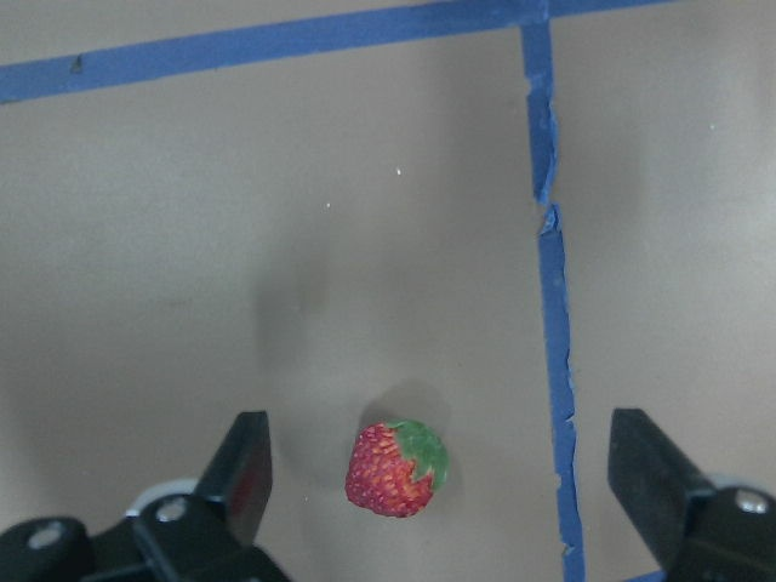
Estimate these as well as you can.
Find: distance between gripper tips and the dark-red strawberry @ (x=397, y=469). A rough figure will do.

3 centimeters.

